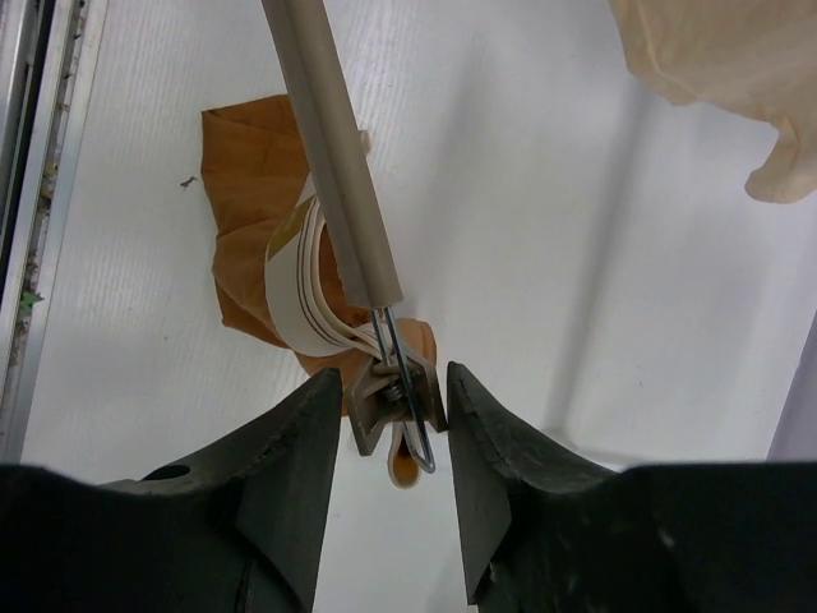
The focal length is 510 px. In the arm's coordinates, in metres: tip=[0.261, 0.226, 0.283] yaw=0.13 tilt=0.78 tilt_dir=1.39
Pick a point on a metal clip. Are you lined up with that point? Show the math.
Metal clip: pixel (398, 400)
Where the gripper would land, going straight down: (393, 375)
Error right in the image ~ 0.002 m
Error up in the image ~ -0.008 m
Image right, in the arm's axes = (cos(yaw), sin(yaw)) = (cos(0.13), sin(0.13)) = (0.992, 0.130)
Image up, in the arm's axes = (-sin(yaw), cos(yaw)) = (-0.130, 0.992)
Move = error right * image right + error up * image up = 0.002 * (0.992, 0.130) + (-0.008) * (-0.130, 0.992) = (0.003, -0.008) m
New position = tip + move = (0.261, 0.226) + (0.003, -0.008) = (0.264, 0.218) m
Distance to move = sqrt(0.003**2 + (-0.008)**2) = 0.009 m
Lined up (within 0.02 m)? 0.009 < 0.02, so yes
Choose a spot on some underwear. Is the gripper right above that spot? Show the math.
Underwear: pixel (249, 179)
Where the gripper would land, going straight down: (393, 375)
Error right in the image ~ -0.040 m
Error up in the image ~ 0.085 m
Image right, in the arm's axes = (cos(yaw), sin(yaw)) = (cos(0.13), sin(0.13)) = (0.992, 0.130)
Image up, in the arm's axes = (-sin(yaw), cos(yaw)) = (-0.130, 0.992)
Move = error right * image right + error up * image up = -0.040 * (0.992, 0.130) + 0.085 * (-0.130, 0.992) = (-0.051, 0.079) m
New position = tip + move = (0.261, 0.226) + (-0.051, 0.079) = (0.210, 0.305) m
Distance to move = sqrt((-0.051)**2 + 0.079**2) = 0.094 m
Lined up (within 0.02 m)? 0.094 >= 0.02, so no
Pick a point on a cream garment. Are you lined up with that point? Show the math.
Cream garment: pixel (715, 77)
Where the gripper would land, going straight down: (393, 375)
Error right in the image ~ 0.206 m
Error up in the image ~ 0.125 m
Image right, in the arm's axes = (cos(yaw), sin(yaw)) = (cos(0.13), sin(0.13)) = (0.992, 0.130)
Image up, in the arm's axes = (-sin(yaw), cos(yaw)) = (-0.130, 0.992)
Move = error right * image right + error up * image up = 0.206 * (0.992, 0.130) + 0.125 * (-0.130, 0.992) = (0.188, 0.151) m
New position = tip + move = (0.261, 0.226) + (0.188, 0.151) = (0.449, 0.377) m
Distance to move = sqrt(0.188**2 + 0.151**2) = 0.241 m
Lined up (within 0.02 m)? 0.241 >= 0.02, so no
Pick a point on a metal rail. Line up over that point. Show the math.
Metal rail: pixel (38, 192)
Where the gripper would land, going straight down: (393, 375)
Error right in the image ~ -0.182 m
Error up in the image ~ 0.076 m
Image right, in the arm's axes = (cos(yaw), sin(yaw)) = (cos(0.13), sin(0.13)) = (0.992, 0.130)
Image up, in the arm's axes = (-sin(yaw), cos(yaw)) = (-0.130, 0.992)
Move = error right * image right + error up * image up = -0.182 * (0.992, 0.130) + 0.076 * (-0.130, 0.992) = (-0.190, 0.052) m
New position = tip + move = (0.261, 0.226) + (-0.190, 0.052) = (0.071, 0.278) m
Distance to move = sqrt((-0.190)**2 + 0.052**2) = 0.197 m
Lined up to begin with (within 0.02 m)? 0.197 >= 0.02, so no
